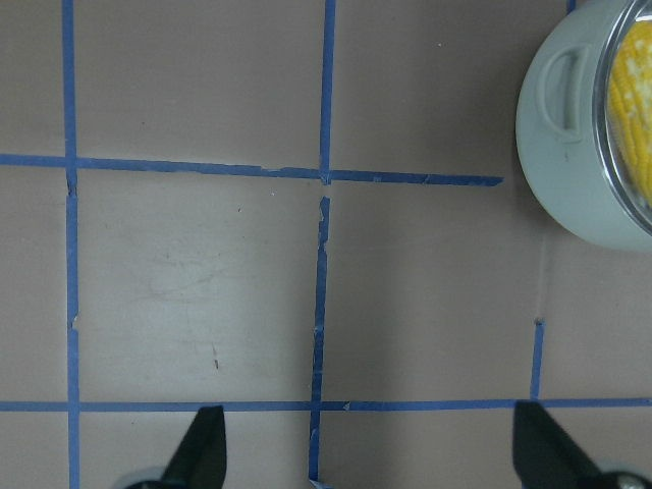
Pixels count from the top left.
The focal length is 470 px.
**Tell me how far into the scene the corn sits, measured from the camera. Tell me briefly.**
About 39.4 centimeters from the camera.

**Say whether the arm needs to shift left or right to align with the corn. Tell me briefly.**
That's right.

